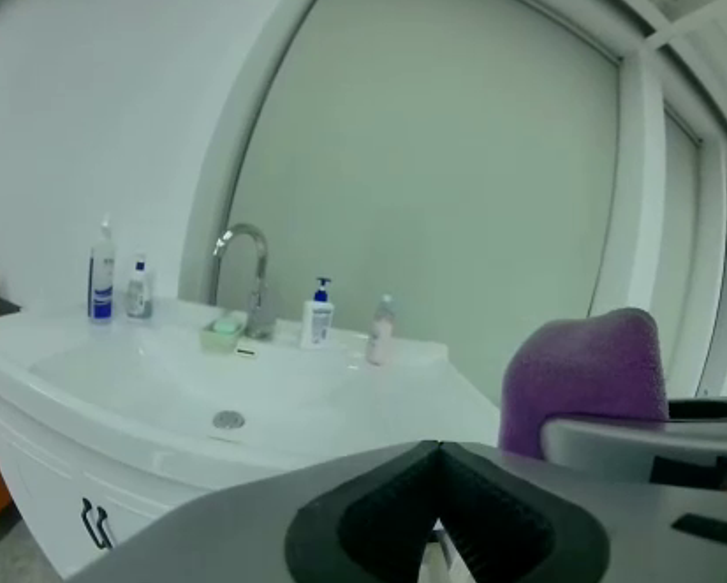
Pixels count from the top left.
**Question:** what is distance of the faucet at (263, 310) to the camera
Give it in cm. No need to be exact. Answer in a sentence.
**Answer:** The faucet at (263, 310) lies at roughly 63cm from the camera.

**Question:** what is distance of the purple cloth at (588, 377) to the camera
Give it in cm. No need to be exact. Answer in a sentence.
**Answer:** The camera depth at the purple cloth at (588, 377) is 8cm.

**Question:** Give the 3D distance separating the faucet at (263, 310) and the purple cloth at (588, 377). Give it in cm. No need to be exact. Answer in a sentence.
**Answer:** In the real scene, the faucet at (263, 310) and the purple cloth at (588, 377) are separated by 63cm, point to point.

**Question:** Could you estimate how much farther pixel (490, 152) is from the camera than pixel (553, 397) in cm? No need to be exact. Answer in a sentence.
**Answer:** The extra depth of pixel (490, 152) over pixel (553, 397) is 78cm.

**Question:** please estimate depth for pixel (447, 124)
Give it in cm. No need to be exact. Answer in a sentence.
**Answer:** Pixel (447, 124) sits 86cm from the camera.

